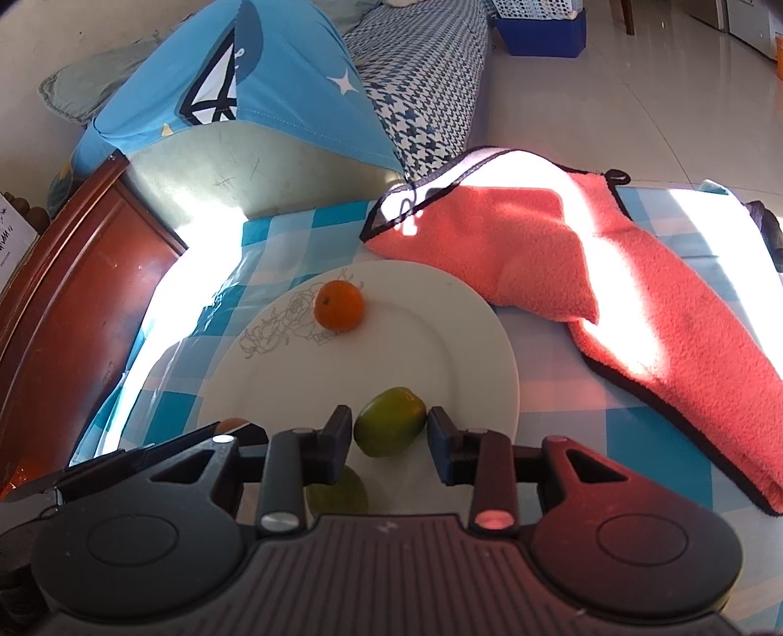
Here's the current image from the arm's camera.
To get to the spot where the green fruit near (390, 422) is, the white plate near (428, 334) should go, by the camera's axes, 2.2 centimetres to the left, 3.3 centimetres down and 6.5 centimetres back.
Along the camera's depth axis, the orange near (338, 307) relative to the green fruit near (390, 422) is farther.
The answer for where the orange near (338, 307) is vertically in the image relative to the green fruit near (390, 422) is up.
